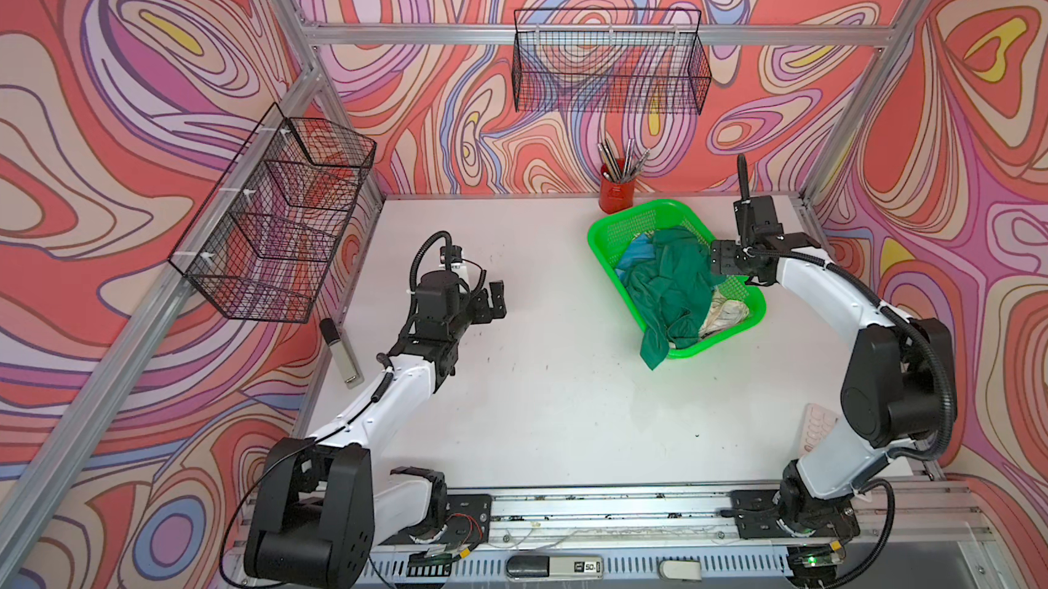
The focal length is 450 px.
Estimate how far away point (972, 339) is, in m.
0.755
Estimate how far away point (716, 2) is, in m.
0.915
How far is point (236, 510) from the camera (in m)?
0.399
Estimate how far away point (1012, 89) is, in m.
0.683
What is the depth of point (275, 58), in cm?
86.3
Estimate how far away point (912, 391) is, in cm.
48.7
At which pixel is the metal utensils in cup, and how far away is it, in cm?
(620, 171), 118.1 cm
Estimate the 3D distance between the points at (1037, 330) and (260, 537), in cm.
99.2
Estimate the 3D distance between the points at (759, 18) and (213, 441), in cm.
123.7
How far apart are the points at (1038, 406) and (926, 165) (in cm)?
43.5
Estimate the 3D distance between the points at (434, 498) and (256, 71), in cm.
78.5
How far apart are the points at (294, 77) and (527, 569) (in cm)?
98.9
